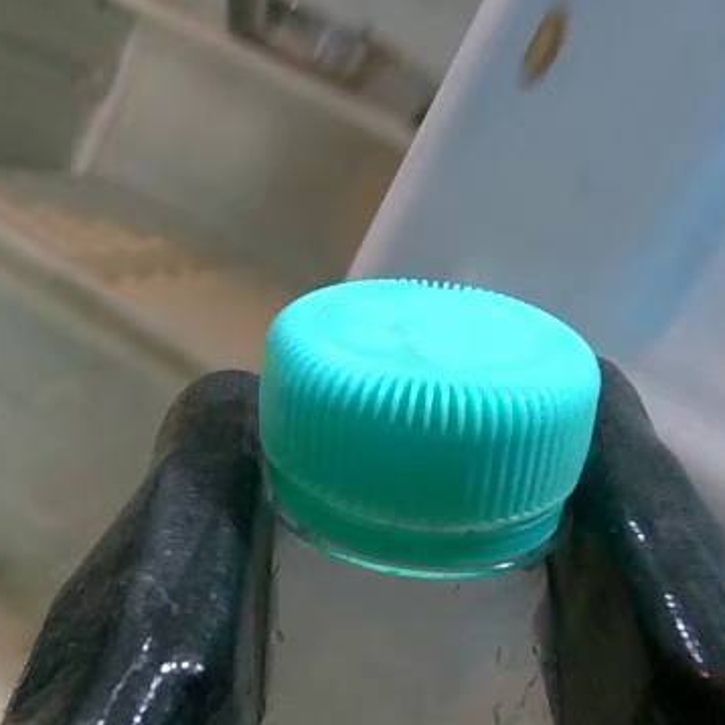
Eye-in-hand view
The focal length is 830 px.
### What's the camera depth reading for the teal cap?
Maybe 6 cm.

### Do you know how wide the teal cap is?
I'd say 3 cm.

